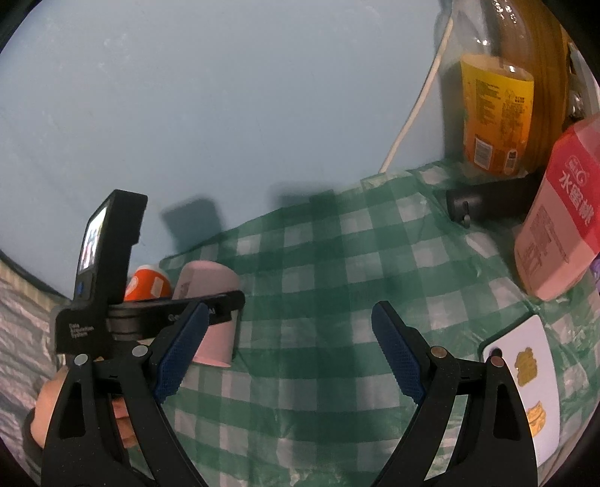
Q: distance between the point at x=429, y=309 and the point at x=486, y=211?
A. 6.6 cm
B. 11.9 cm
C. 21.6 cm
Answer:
B
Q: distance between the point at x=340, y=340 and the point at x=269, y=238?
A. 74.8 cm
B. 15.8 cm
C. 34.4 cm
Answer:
B
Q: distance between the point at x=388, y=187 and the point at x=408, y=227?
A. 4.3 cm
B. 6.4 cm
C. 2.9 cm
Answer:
B
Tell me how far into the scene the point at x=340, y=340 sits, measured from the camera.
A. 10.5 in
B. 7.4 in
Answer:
B
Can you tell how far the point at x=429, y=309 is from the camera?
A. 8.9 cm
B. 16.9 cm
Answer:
B
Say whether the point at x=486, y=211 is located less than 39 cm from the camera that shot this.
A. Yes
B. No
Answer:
A
